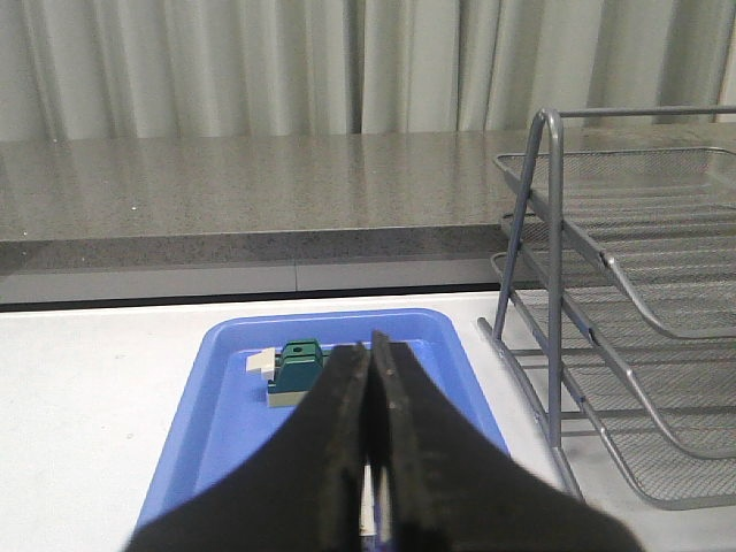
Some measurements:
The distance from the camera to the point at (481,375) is 57.0 centimeters.
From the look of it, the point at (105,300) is 72.2 centimeters from the camera.
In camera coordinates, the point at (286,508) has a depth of 6.2 centimeters.
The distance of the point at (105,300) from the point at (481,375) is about 47.7 centimeters.
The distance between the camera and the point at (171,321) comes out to 67.9 centimeters.
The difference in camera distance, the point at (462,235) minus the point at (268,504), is 64.5 centimeters.
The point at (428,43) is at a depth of 119.4 centimeters.
